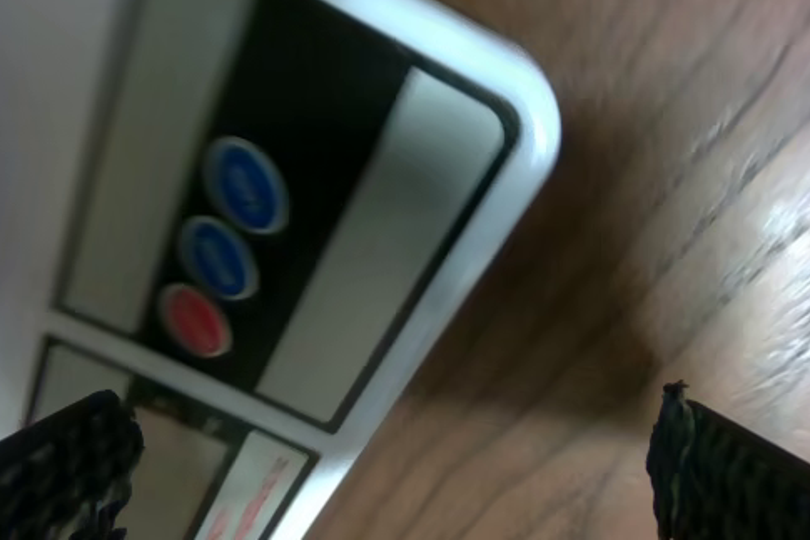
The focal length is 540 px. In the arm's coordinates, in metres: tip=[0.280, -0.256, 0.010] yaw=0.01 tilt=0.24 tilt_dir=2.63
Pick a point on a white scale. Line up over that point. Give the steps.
White scale: pixel (313, 154)
Where the gripper would land: (400, 411)
Gap right in the image: about -0.012 m
Gap up in the image: about 0.048 m
Image right, in the arm's axes = (cos(yaw), sin(yaw)) = (cos(0.01), sin(0.01)) = (1.000, 0.010)
Image up, in the arm's axes = (-sin(yaw), cos(yaw)) = (-0.010, 1.000)
Move = gap right * image right + gap up * image up = -0.012 * (1.000, 0.010) + 0.048 * (-0.010, 1.000) = (-0.012, 0.048) m
Target = tip + move = (0.280, -0.256) + (-0.012, 0.048) = (0.268, -0.208) m
Length of the move = sqrt((-0.012)^2 + 0.048^2) = 0.049 m
Lined up already (within 0.02 m)? 0.049 >= 0.02, so no
